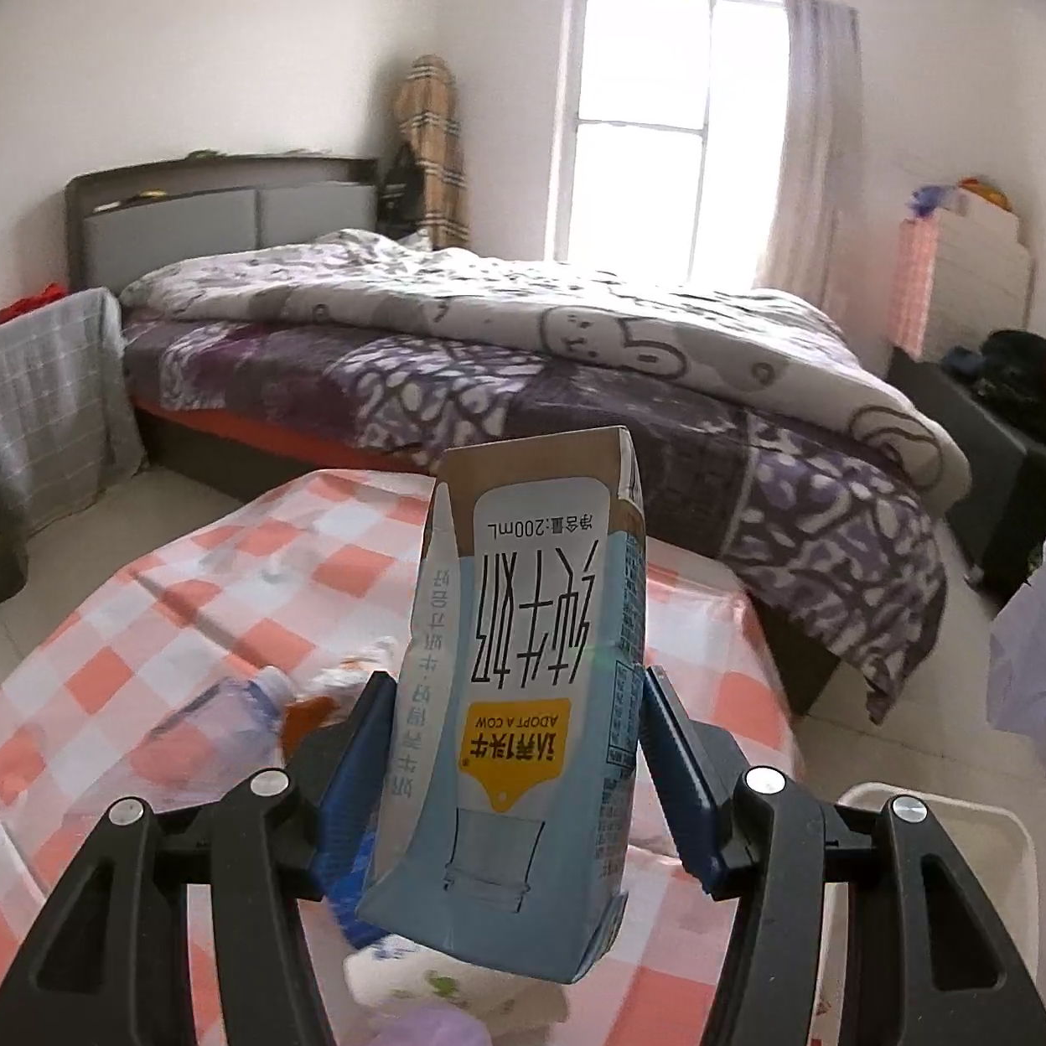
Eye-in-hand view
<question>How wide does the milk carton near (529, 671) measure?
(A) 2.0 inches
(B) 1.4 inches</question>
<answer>(A)</answer>
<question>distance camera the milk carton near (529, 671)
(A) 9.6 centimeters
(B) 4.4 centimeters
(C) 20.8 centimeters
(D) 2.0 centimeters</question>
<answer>(A)</answer>
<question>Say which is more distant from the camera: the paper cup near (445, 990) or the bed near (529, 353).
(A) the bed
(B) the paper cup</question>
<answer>(A)</answer>
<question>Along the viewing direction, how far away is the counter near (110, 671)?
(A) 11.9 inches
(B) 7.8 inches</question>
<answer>(A)</answer>
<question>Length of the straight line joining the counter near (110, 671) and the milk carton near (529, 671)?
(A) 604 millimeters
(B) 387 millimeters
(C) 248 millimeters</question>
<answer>(B)</answer>
